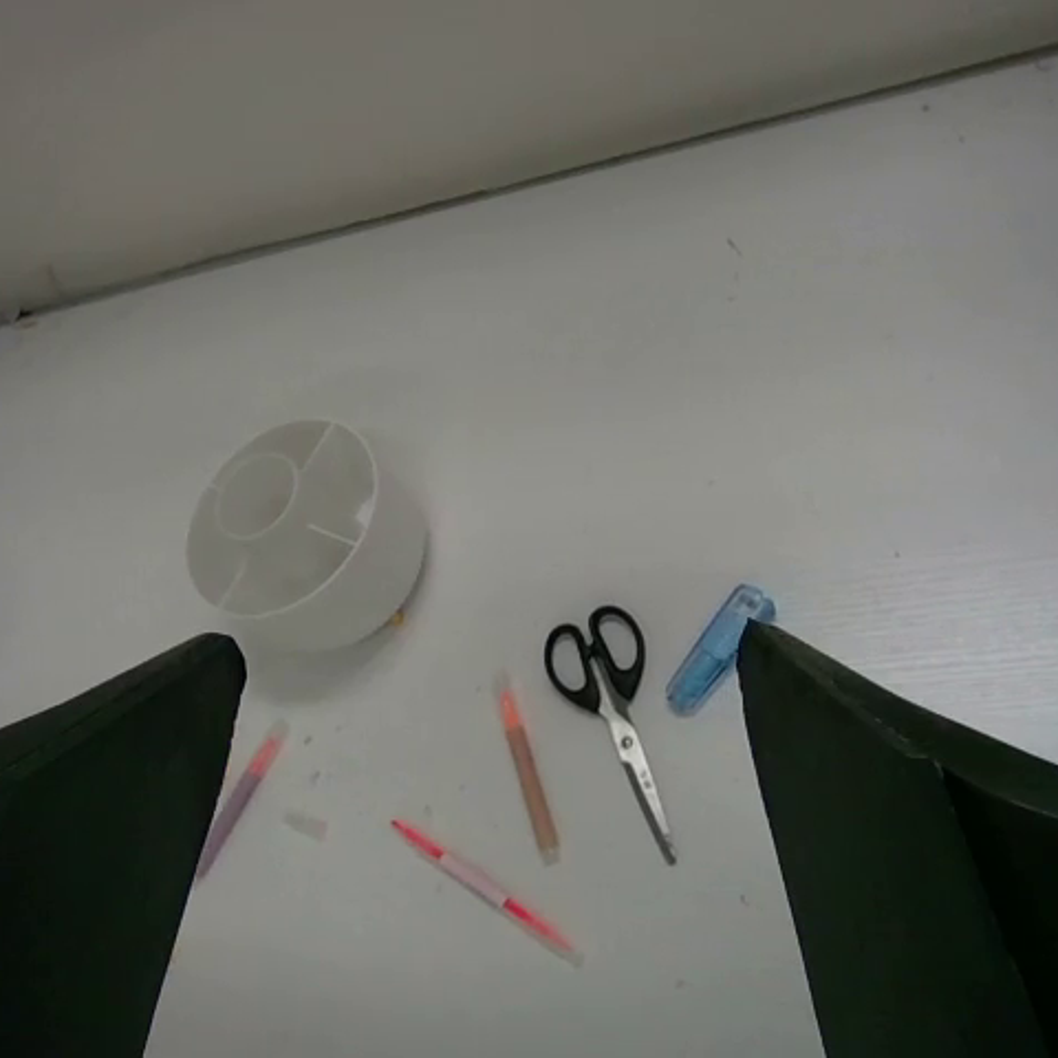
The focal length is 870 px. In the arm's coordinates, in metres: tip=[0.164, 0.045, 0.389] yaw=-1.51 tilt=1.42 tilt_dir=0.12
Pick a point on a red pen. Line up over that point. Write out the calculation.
Red pen: pixel (422, 843)
Spot straight below the gripper: (773, 913)
Offset right in the image ≈ -0.202 m
Offset up in the image ≈ 0.049 m
Image right, in the arm's axes = (cos(yaw), sin(yaw)) = (cos(-1.51), sin(-1.51)) = (0.061, -0.998)
Image up, in the arm's axes = (-sin(yaw), cos(yaw)) = (0.998, 0.061)
Move = offset right × image right + offset up × image up = -0.202 × (0.061, -0.998) + 0.049 × (0.998, 0.061) = (0.037, 0.205) m
Target = tip + move = (0.164, 0.045) + (0.037, 0.205) = (0.201, 0.250) m
Length of the move = √(0.037² + 0.205²) = 0.208 m
Lined up to begin with (within 0.02 m)? 0.208 ≥ 0.02, so no
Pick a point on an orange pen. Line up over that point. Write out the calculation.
Orange pen: pixel (536, 799)
Spot straight below the gripper: (773, 913)
Offset right in the image ≈ -0.126 m
Offset up in the image ≈ 0.069 m
Image right, in the arm's axes = (cos(yaw), sin(yaw)) = (cos(-1.51), sin(-1.51)) = (0.061, -0.998)
Image up, in the arm's axes = (-sin(yaw), cos(yaw)) = (0.998, 0.061)
Move = offset right × image right + offset up × image up = -0.126 × (0.061, -0.998) + 0.069 × (0.998, 0.061) = (0.061, 0.130) m
Target = tip + move = (0.164, 0.045) + (0.061, 0.130) = (0.225, 0.175) m
Length of the move = √(0.061² + 0.130²) = 0.144 m
Lined up to begin with (within 0.02 m)? 0.144 ≥ 0.02, so no
